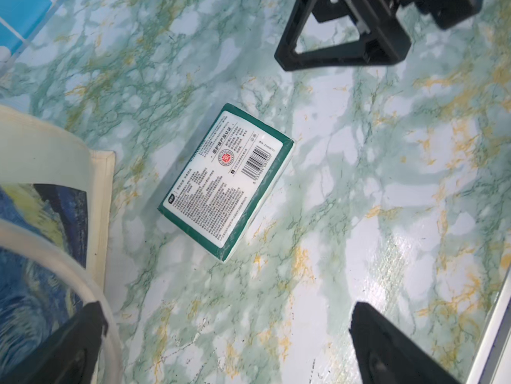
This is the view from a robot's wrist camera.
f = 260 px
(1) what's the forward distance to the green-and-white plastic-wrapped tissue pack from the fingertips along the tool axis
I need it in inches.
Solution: 6.5 inches.
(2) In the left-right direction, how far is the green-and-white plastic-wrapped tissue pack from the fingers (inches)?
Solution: Left by 0.2 inches.
